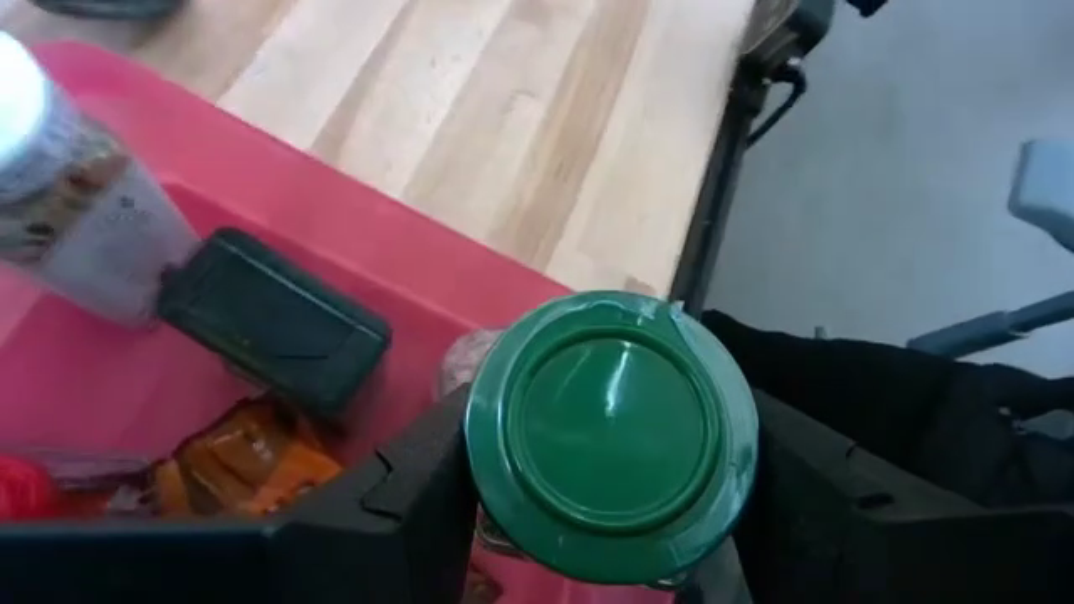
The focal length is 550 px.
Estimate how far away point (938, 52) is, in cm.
160.7
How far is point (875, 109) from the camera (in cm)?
147.3
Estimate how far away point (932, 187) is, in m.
1.457
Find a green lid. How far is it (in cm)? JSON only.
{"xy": [613, 413], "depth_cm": 8.0}
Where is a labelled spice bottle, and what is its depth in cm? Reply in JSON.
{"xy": [94, 229], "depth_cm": 15.6}
